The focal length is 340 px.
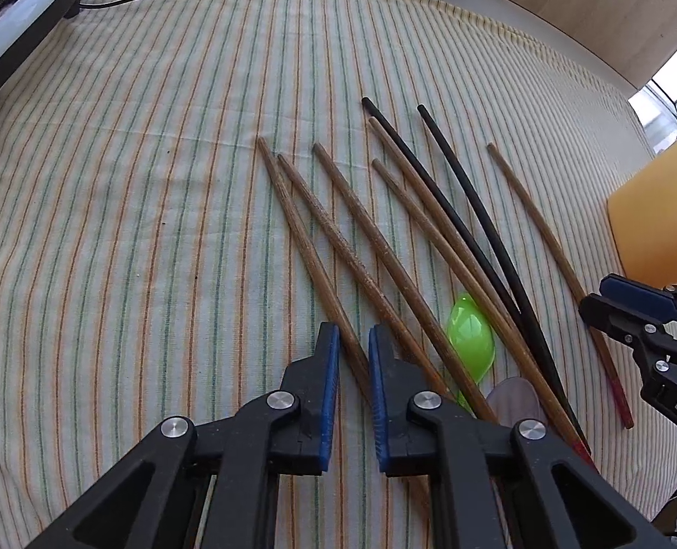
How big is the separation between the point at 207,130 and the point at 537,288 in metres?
0.19

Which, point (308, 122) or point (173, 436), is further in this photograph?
point (308, 122)

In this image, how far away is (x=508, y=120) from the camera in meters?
0.21

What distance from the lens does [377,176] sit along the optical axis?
6.30 inches

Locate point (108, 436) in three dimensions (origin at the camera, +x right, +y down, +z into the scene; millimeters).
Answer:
(-84, 61, 94)

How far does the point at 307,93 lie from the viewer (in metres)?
0.17

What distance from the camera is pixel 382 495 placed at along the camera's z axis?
115 millimetres

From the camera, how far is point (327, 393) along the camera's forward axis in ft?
0.28

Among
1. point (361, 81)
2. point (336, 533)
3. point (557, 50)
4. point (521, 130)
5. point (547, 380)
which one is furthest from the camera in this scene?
point (557, 50)

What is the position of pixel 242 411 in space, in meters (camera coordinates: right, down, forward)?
(-0.023, 0.033, 0.076)

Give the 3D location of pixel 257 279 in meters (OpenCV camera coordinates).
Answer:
(-0.031, 0.002, 0.129)

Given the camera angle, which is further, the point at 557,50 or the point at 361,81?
the point at 557,50

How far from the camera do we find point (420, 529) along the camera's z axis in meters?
0.11

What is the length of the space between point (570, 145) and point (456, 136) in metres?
0.13

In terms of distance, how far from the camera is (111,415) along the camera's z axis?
0.320 ft

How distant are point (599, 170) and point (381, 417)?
0.986 feet

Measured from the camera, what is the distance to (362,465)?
117 mm

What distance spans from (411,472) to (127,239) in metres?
0.13

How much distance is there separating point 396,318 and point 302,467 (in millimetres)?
78

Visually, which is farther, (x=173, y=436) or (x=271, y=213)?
(x=271, y=213)

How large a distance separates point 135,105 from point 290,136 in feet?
0.28

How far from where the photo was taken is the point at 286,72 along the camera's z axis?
166mm

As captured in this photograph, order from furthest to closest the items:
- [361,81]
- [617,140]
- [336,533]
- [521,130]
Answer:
[617,140] → [521,130] → [361,81] → [336,533]
